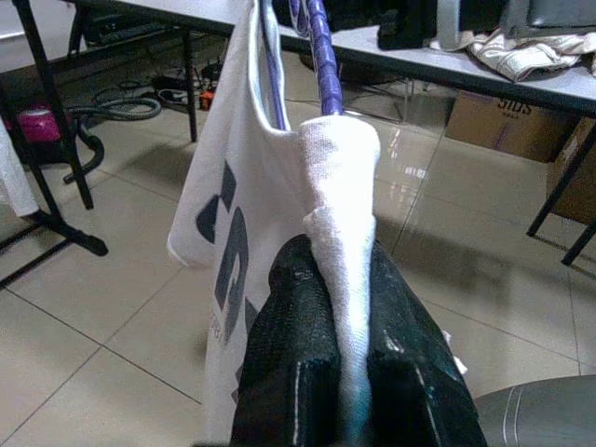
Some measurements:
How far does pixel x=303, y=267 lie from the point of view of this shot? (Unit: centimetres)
6.7 centimetres, roughly.
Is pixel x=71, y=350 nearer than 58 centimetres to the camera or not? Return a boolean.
False
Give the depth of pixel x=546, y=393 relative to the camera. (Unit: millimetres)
Approximately 340 millimetres.
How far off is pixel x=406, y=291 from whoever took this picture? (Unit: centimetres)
Roughly 6.6 centimetres.
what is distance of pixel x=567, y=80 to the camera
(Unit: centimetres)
It's 55.3 centimetres away.
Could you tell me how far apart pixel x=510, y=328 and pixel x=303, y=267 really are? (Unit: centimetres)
That's roughly 121.9 centimetres.
